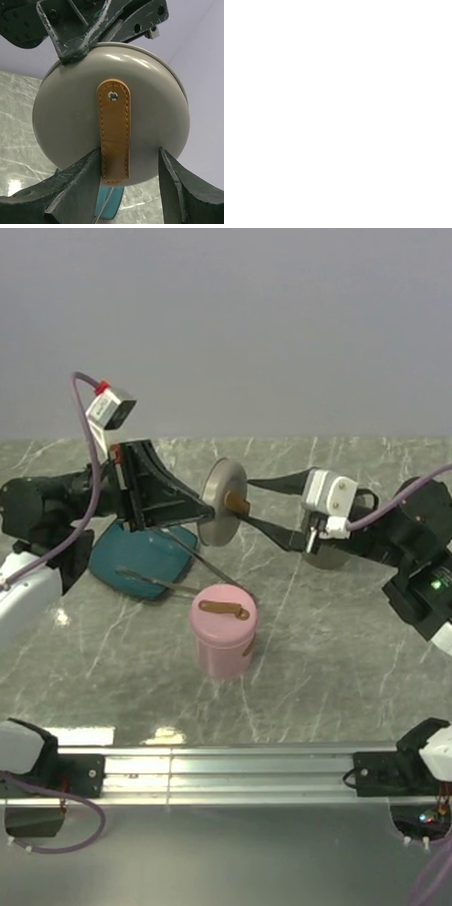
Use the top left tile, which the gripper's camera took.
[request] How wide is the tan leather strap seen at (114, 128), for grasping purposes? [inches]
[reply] 0.7
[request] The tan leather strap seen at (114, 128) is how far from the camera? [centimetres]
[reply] 13.0
